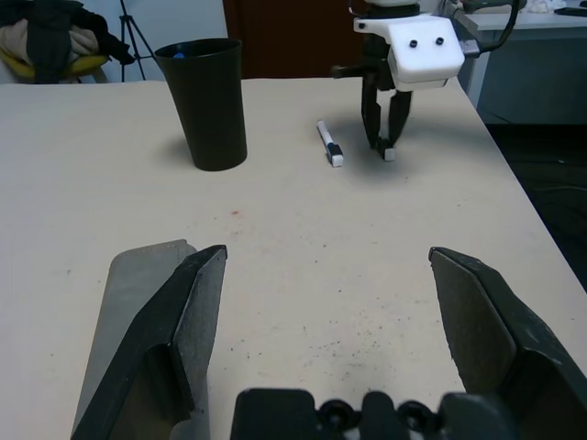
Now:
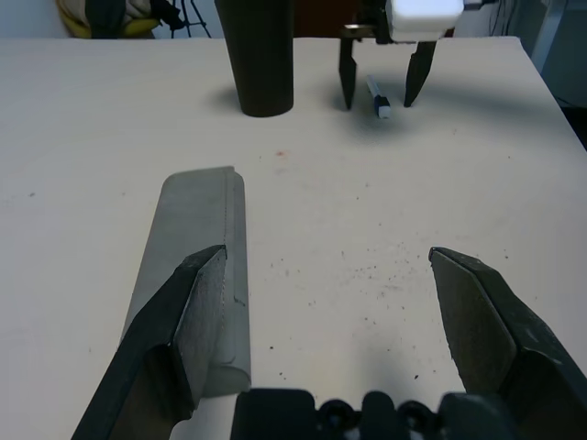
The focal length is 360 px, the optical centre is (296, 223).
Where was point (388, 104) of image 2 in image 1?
[340, 152]
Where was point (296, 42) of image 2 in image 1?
[244, 85]
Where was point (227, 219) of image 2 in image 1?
hidden
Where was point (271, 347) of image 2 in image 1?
out of view
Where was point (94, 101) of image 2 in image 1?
[35, 158]
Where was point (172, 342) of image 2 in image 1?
on the gripper
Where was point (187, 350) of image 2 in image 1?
on the gripper
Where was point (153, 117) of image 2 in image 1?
[100, 176]
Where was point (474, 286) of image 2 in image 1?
on the gripper
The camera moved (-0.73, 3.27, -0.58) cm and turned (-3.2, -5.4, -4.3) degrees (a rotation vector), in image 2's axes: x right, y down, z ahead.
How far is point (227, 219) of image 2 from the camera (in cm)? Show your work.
Match in image 1: hidden, so can't triangulate
Depth by eye ≈ 21.1 cm
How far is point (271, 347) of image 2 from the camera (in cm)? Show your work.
Match in image 1: out of view, so can't triangulate
Depth by eye ≈ 17.2 cm
